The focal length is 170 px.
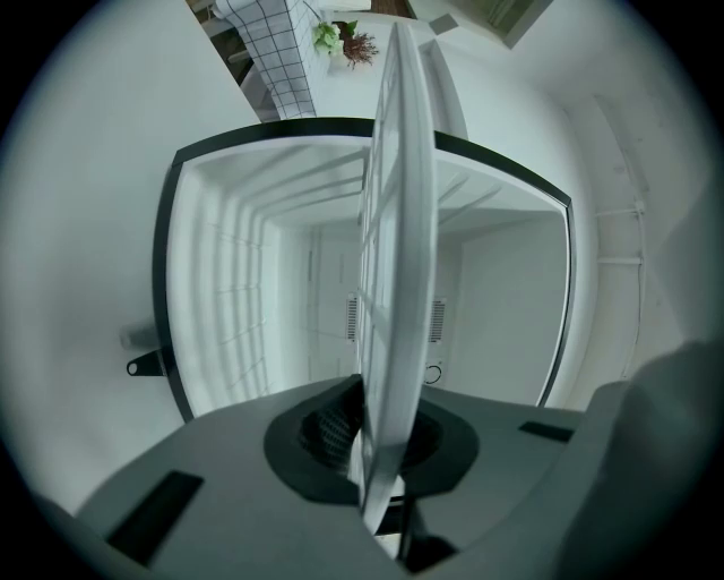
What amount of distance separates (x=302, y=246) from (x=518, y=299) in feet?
1.228

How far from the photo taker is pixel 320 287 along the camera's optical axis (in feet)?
1.063

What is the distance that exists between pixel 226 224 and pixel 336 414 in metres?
0.236

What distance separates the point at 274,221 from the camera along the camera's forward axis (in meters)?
0.264

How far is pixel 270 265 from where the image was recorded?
297 mm

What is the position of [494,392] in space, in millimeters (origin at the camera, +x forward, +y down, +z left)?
(216, 168, -218)

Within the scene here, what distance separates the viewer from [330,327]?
1.088 feet

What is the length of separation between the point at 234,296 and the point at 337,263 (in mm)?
184

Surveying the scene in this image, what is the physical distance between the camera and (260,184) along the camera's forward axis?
14.7 cm

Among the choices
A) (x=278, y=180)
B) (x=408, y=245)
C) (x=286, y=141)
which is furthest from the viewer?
(x=278, y=180)

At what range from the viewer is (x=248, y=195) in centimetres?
16.7

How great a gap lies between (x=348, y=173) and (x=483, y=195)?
5.60 inches

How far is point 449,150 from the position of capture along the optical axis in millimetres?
107

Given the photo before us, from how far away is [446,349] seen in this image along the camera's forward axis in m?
0.349

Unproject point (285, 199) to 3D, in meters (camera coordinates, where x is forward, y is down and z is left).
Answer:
(0.188, -0.113, 0.096)

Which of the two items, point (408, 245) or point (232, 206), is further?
point (232, 206)

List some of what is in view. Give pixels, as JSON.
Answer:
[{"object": "shelf", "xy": [396, 228]}]

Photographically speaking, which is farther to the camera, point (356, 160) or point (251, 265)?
point (251, 265)
